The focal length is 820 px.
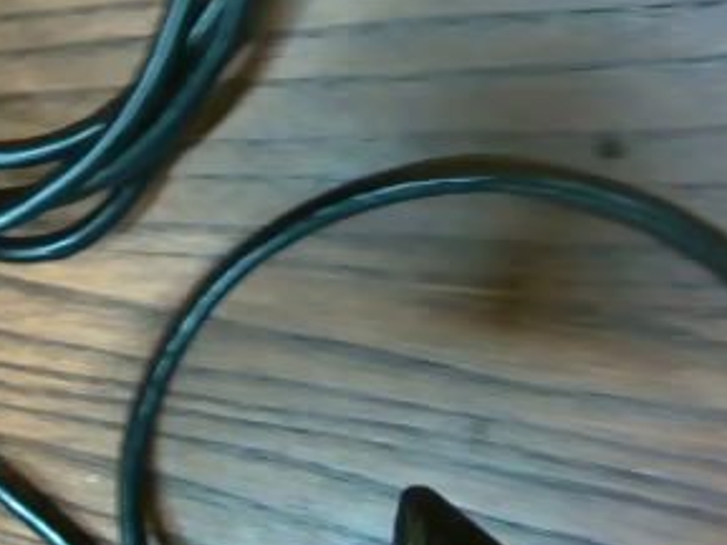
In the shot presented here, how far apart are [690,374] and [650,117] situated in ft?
0.121

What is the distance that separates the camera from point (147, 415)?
0.141 m

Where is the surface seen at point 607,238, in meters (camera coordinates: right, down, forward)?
(0.033, -0.005, 0.127)

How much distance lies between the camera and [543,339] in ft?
0.428

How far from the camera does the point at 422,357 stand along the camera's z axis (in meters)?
0.134

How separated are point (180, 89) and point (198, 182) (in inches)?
1.00

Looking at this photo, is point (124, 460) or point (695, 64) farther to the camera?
point (124, 460)

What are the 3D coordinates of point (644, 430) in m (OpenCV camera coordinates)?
(0.039, 0.023, 0.131)

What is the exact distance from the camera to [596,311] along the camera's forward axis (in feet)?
0.422

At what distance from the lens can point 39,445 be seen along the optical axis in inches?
5.79

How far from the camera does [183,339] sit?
13.8 cm

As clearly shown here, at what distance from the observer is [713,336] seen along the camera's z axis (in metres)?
0.127

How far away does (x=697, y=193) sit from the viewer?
124 millimetres

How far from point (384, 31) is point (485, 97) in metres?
0.018

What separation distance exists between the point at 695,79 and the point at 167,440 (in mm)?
99

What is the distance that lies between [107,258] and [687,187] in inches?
3.51

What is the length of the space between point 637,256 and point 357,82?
0.154ft

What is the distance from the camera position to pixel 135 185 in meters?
0.128

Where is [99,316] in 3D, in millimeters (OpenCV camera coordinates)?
(-47, 8, 140)
